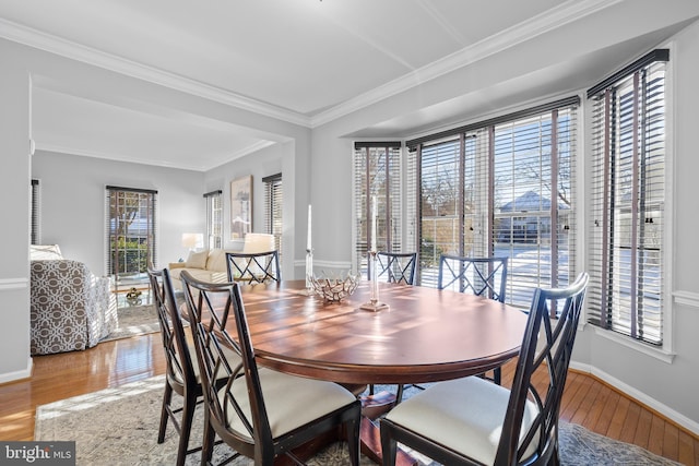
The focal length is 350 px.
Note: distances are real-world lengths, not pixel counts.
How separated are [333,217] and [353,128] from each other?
3.57ft

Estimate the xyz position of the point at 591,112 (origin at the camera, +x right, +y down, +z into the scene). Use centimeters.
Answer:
(188, -93, 270)

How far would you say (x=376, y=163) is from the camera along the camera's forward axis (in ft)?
13.7

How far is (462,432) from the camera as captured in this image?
3.65 feet

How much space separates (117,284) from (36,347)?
3.81m

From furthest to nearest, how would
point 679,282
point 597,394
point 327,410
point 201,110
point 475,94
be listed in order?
1. point 201,110
2. point 475,94
3. point 597,394
4. point 679,282
5. point 327,410

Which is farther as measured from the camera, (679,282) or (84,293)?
(84,293)

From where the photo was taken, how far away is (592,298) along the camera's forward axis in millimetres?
2734

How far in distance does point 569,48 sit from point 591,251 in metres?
1.50

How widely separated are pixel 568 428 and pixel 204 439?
196 centimetres

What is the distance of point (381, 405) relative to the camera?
1996mm

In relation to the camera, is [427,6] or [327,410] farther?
[427,6]

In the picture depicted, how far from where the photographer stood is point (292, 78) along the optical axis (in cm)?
333

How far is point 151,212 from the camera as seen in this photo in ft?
23.9

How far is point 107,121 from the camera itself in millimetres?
4719

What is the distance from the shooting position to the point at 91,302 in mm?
3406

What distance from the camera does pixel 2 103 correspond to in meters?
2.58

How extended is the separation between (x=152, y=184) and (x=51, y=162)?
162 centimetres

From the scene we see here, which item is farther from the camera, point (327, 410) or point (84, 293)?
point (84, 293)

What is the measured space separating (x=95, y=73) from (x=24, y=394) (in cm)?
252

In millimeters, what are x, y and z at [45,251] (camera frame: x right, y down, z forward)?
(-4446, 271, 5086)

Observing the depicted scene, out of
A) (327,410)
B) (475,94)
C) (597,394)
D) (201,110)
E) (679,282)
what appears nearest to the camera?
(327,410)

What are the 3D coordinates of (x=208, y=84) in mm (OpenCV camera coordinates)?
(-1413, -1484, 3477)
